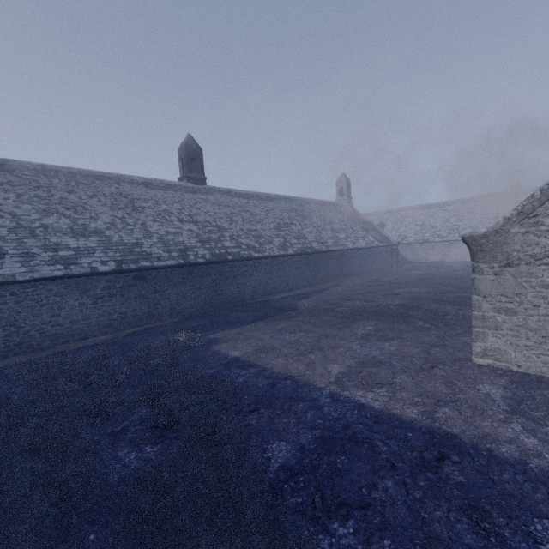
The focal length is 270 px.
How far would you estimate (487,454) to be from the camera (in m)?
4.12

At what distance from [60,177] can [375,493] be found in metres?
20.1

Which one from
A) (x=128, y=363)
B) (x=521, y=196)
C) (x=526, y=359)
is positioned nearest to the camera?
(x=526, y=359)

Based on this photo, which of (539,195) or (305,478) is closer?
(305,478)

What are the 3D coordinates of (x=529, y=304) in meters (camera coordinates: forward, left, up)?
(6.24, -5.80, -0.67)

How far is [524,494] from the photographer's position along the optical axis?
345cm

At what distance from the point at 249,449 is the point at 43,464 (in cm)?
309

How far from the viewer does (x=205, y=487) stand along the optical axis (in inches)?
141

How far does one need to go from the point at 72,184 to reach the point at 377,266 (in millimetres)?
28755

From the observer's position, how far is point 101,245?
43.2 feet

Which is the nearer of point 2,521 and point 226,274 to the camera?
point 2,521

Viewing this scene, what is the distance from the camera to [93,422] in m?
5.42

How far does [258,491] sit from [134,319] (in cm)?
1168

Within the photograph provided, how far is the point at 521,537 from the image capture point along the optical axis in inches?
117

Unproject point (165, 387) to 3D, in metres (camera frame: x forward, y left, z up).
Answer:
(6.47, 2.58, -2.66)

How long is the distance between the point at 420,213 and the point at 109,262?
152ft

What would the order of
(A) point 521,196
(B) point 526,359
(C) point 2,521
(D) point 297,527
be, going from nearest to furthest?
(D) point 297,527 → (C) point 2,521 → (B) point 526,359 → (A) point 521,196

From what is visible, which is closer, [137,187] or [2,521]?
[2,521]

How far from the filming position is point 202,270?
15789 mm

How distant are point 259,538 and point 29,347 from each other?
39.7ft

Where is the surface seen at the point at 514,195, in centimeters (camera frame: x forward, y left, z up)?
(3747, -3273, 1083)

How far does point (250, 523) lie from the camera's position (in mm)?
2906

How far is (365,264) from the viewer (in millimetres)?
29672
